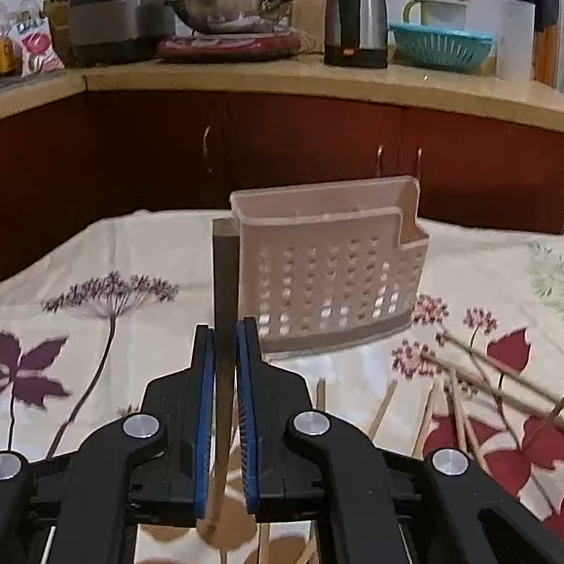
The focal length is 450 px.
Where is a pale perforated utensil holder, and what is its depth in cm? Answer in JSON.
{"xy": [330, 258], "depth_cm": 36.7}
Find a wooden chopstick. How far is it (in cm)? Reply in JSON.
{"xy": [540, 389], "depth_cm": 32.5}
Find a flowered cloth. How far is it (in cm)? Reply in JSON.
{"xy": [27, 363], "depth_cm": 40.3}
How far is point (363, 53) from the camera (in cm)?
87.6
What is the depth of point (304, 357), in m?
0.410
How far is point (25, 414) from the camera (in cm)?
34.3
